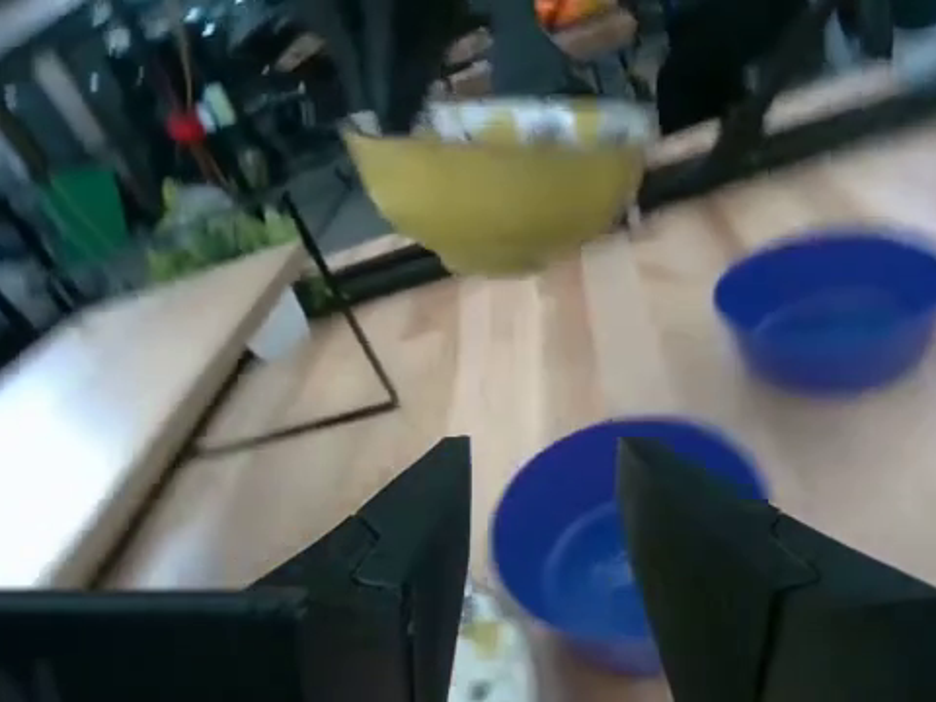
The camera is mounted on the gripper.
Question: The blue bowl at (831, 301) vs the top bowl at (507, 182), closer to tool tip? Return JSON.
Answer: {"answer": "top bowl"}

